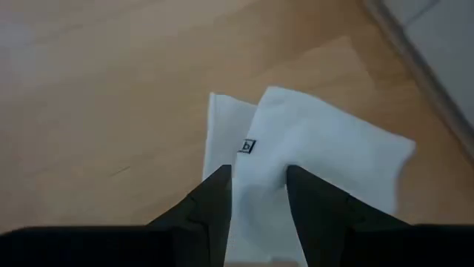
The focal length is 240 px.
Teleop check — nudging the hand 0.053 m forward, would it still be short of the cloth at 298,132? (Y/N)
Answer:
N
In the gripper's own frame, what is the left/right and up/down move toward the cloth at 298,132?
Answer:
0.022 m right and 0.014 m up.
